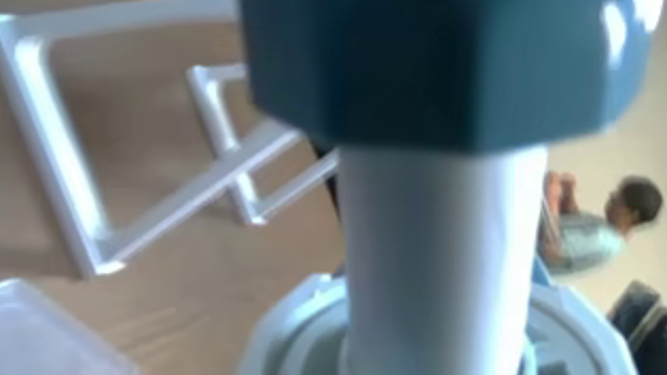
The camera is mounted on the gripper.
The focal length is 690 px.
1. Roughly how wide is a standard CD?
A standard CD is about 12 cm across.
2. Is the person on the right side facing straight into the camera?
No, their head is turned away from the camera.
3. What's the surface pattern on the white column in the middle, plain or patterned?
plain, no pattern
4. Is the spot at (111,64) in front of the spot at (56,354), as seen from the camera? True or false?
false
5. Compute the depth of the stand located at (49,138) in camera coordinates. Use centimeters.
44.4 cm
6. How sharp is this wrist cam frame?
It's soft and blurry across the whole frame.
